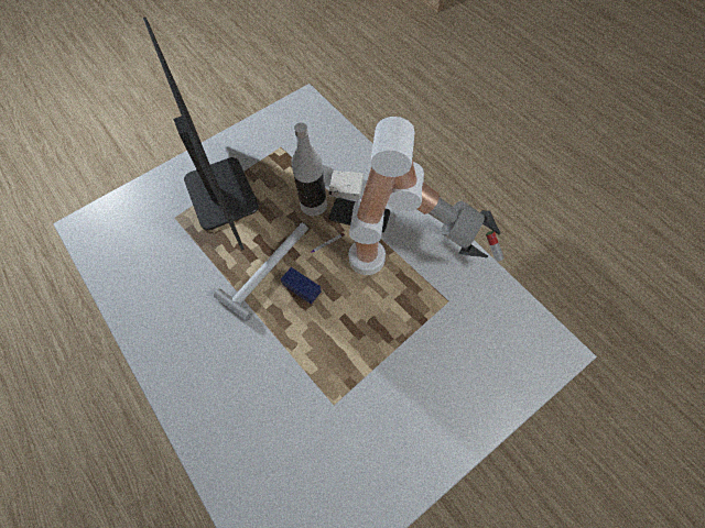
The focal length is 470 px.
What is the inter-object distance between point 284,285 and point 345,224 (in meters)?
0.24

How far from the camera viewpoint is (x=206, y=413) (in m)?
1.05

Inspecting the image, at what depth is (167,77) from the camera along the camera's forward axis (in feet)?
3.29

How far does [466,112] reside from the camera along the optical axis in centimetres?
234.7

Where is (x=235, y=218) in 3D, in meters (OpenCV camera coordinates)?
(-0.326, -0.128, 1.285)

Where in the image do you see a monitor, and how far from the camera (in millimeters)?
(223,169), 1366 millimeters

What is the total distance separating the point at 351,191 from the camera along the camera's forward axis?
1295 mm

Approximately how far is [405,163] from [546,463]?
128.7 cm

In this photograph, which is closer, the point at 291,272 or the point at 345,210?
the point at 291,272

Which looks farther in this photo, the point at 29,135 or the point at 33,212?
the point at 29,135

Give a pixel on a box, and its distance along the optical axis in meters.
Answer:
(346, 185), 1.306 meters

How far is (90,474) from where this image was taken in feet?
5.26

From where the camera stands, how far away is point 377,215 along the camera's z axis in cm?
98.9

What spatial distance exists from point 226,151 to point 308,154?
42.8 centimetres

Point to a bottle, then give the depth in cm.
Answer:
[308, 174], 113.3 cm

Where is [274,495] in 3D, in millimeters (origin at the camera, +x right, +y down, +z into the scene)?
(-163, 484, 971)

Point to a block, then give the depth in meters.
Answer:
(301, 285), 1.155 meters

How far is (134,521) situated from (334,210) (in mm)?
1233

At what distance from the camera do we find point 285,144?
1.42 m

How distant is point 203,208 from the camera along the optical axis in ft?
4.28

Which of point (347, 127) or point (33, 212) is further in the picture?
point (33, 212)
